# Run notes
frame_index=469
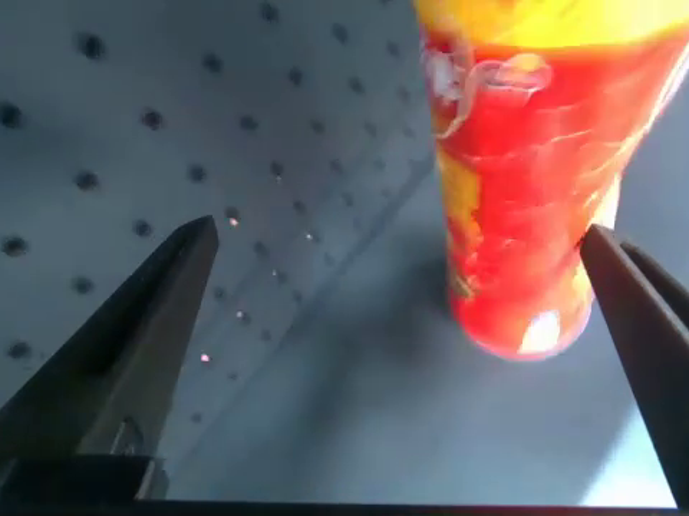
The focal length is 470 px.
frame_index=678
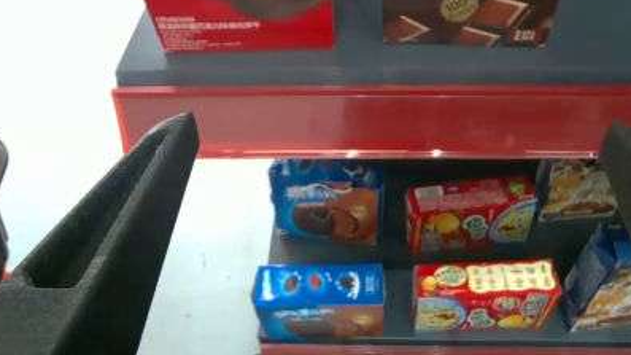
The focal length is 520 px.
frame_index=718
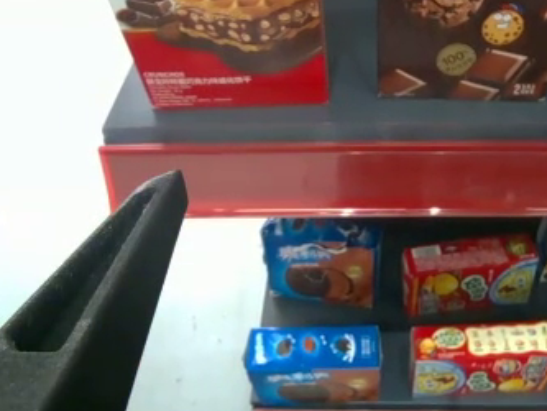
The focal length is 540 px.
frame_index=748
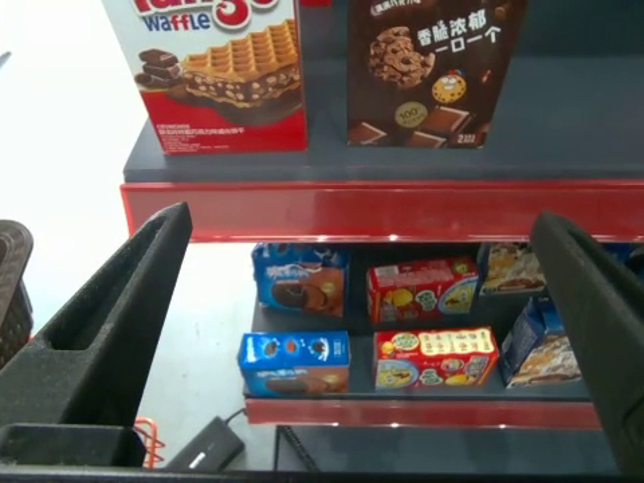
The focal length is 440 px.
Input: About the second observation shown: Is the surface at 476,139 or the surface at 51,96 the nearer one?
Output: surface at 476,139
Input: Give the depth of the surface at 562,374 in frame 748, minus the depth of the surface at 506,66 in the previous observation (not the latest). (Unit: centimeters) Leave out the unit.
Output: 30.7
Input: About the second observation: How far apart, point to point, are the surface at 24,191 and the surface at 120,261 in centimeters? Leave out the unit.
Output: 174.0
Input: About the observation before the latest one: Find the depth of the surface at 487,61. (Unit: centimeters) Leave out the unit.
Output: 26.4
